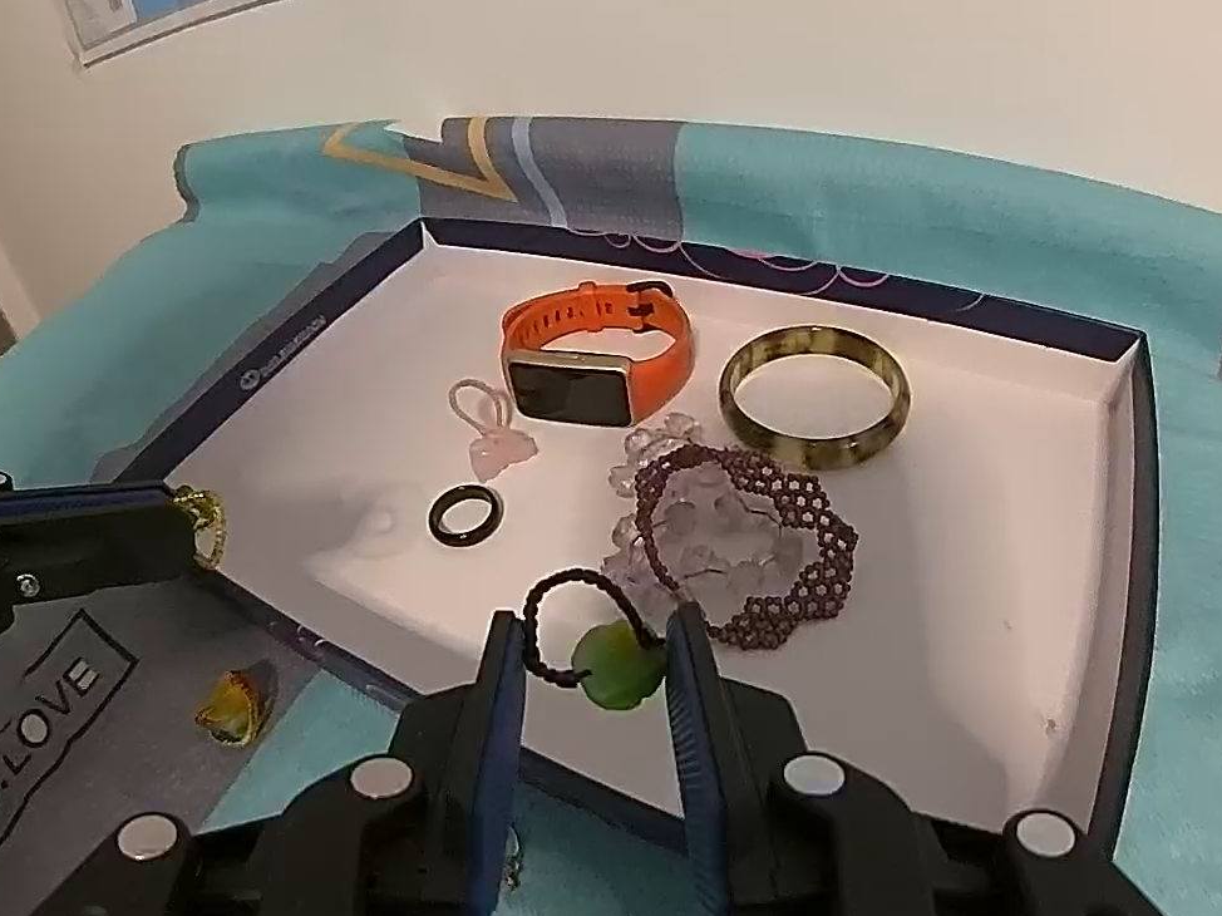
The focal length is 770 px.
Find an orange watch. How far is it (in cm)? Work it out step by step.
Position in the image: (575, 388)
Edge pixels: (502, 356), (693, 352)
Apparent size = sqrt((693 - 502)^2 + (356 - 352)^2) = 191 px
True size ≈ 6.2 cm
Depth = focal length * true size / apparent size = 770 * 6.2 / 191 = 25.0 cm
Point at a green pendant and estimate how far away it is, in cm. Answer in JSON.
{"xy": [624, 671], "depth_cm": 12.1}
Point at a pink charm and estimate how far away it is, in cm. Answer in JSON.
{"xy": [498, 444], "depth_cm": 25.2}
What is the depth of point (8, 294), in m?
1.109
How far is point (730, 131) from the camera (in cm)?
32.0
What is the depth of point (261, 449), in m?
0.271
